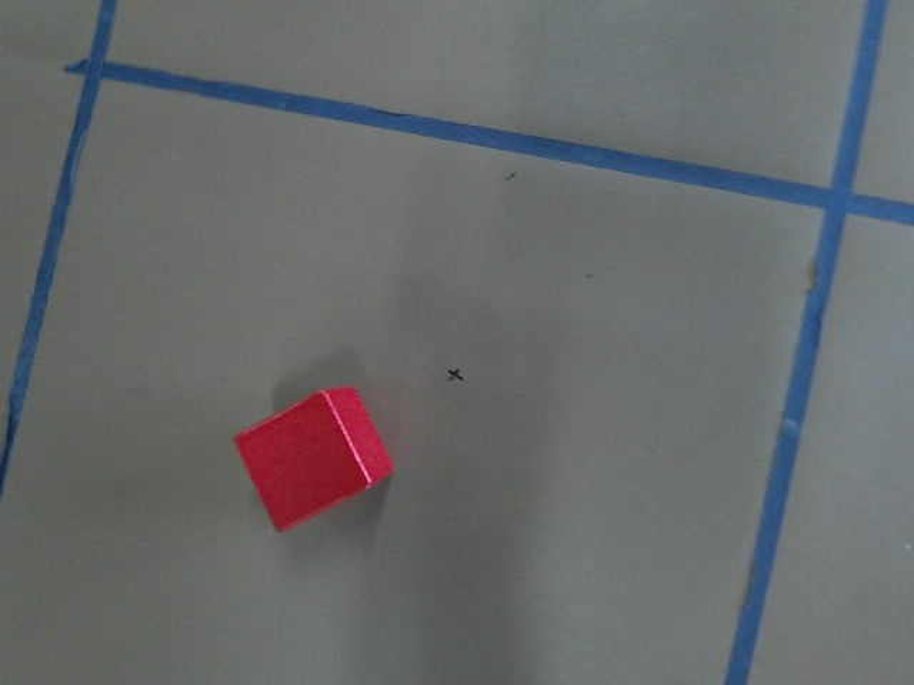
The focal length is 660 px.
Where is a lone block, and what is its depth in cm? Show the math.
Pixel: (312, 460)
Opposite edges: (253, 485), (375, 424)
Apparent size = sqrt((375 - 253)^2 + (485 - 424)^2) = 136 px
True size ≈ 6.6 cm
Distance = focal length * true size / apparent size = 660 * 6.6 / 136 = 32.0 cm
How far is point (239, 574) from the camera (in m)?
0.350
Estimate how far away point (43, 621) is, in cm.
36.2
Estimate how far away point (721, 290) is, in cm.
32.7
